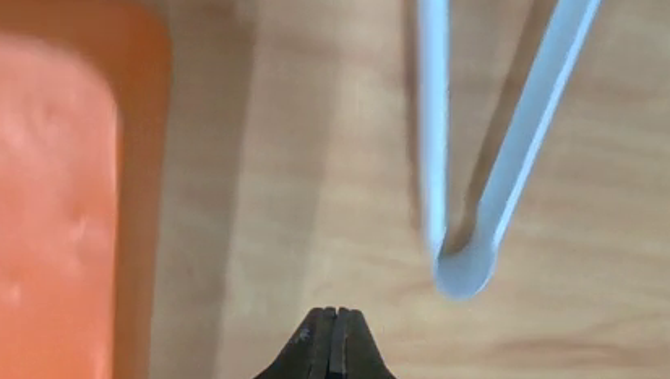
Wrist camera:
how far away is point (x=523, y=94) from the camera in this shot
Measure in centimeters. ~20.9 centimeters
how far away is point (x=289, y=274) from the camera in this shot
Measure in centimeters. ~22.7 centimeters
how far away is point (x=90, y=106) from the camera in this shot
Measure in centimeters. ~13.3 centimeters
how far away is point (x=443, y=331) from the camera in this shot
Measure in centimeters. ~24.0 centimeters
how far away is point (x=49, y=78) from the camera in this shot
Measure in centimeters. ~12.9 centimeters
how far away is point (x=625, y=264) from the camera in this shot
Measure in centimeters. ~23.5 centimeters
